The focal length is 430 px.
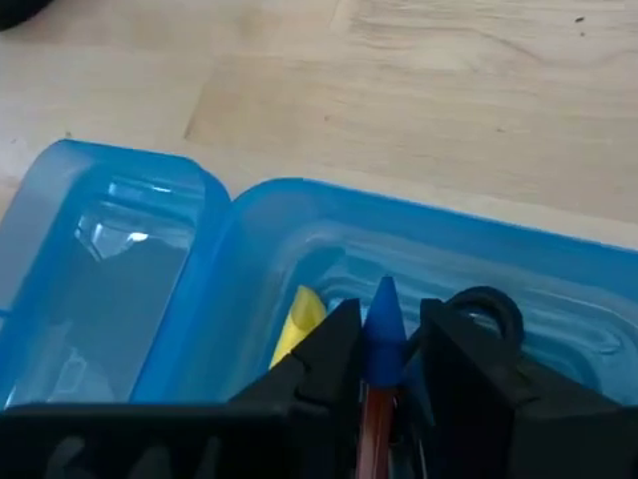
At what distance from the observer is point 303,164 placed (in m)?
0.180

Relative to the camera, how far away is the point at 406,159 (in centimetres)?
16.1

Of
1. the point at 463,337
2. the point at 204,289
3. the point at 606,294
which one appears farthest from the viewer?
the point at 204,289

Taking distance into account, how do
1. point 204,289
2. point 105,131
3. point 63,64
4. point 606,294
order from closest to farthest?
1. point 606,294
2. point 204,289
3. point 105,131
4. point 63,64

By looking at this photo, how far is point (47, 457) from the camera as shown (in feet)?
0.119

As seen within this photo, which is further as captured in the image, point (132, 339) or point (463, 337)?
point (132, 339)

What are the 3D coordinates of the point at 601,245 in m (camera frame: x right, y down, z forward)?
(0.086, 0.002, 0.125)

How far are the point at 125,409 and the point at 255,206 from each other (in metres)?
0.137

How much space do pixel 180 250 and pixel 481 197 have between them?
0.413 ft

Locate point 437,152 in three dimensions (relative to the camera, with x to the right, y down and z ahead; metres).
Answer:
(0.044, -0.032, 0.157)

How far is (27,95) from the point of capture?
27.9cm

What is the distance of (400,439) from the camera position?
0.108 meters

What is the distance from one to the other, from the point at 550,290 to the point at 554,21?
0.332ft

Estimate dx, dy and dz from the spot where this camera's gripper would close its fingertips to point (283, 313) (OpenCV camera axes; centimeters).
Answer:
(-3.1, 0.8, 5.2)

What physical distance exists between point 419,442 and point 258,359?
0.070m

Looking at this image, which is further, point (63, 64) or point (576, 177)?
point (63, 64)

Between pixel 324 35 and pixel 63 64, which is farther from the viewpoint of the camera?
pixel 63 64

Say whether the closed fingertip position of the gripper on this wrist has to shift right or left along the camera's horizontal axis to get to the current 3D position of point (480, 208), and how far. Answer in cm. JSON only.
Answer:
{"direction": "right", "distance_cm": 3.8}

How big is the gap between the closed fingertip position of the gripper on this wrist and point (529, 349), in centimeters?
4.8

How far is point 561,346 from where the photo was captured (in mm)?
119

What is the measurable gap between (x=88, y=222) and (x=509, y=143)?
0.647 ft

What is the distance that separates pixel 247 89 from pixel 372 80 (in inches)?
2.43

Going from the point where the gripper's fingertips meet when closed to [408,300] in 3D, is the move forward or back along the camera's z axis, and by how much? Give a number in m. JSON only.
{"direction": "forward", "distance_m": 0.035}

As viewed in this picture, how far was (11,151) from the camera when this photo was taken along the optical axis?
0.267 metres

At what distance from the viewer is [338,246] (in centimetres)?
16.0

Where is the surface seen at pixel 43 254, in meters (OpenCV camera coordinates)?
(-0.135, 0.008, 0.220)

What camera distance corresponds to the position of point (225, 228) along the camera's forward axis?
0.169 metres
